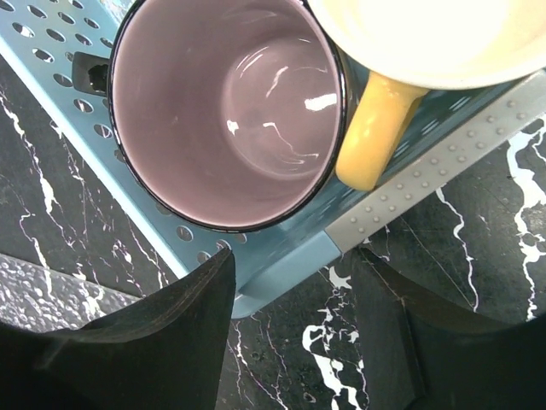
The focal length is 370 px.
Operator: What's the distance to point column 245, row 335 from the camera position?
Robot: Around 25.7 centimeters.
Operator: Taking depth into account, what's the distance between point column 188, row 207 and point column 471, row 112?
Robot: Approximately 10.3 centimeters.
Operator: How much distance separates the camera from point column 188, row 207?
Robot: That's 14.4 centimeters.
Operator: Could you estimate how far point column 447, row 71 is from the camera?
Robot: I'd say 8.7 centimeters.
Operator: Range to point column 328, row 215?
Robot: Roughly 13.8 centimeters.
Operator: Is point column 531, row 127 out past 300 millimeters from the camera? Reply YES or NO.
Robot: NO
